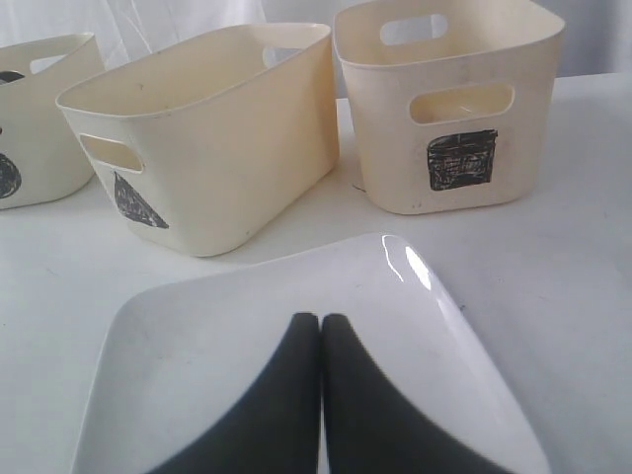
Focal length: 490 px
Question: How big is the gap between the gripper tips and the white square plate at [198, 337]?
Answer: Approx. 0.272 metres.

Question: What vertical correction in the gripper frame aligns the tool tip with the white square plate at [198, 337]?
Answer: Down 0.140 metres.

